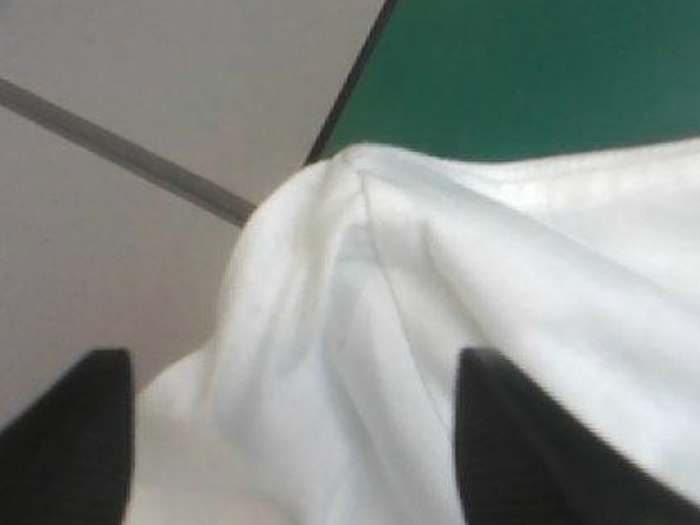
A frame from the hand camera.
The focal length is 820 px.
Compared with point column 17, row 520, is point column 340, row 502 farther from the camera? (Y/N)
Y

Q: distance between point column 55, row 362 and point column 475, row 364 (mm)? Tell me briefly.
Straight line: 202 mm.

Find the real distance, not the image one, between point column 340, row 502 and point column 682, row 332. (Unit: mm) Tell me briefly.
~87 mm

